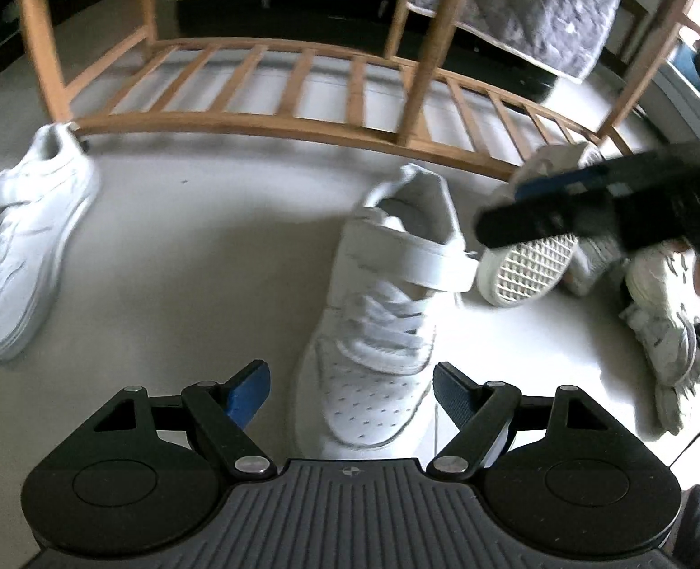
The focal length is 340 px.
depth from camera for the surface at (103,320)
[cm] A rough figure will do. 23 centimeters
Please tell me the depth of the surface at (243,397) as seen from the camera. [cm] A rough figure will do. 11 centimeters
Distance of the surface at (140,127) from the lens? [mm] 268 millimeters
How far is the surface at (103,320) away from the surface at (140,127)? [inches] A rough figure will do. 7 inches
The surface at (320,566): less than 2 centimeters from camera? No
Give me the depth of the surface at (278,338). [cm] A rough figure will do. 25 centimeters
